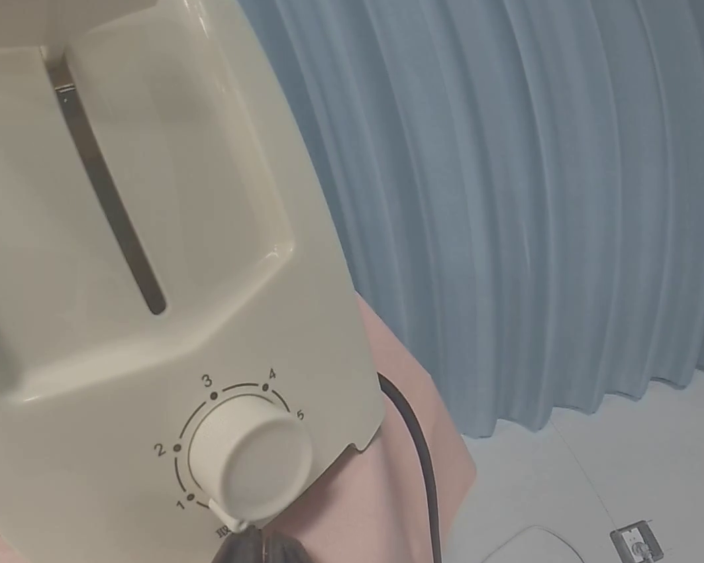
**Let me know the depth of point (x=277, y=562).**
60 millimetres.

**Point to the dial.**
(x=246, y=463)

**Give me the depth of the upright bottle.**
Not in this picture.

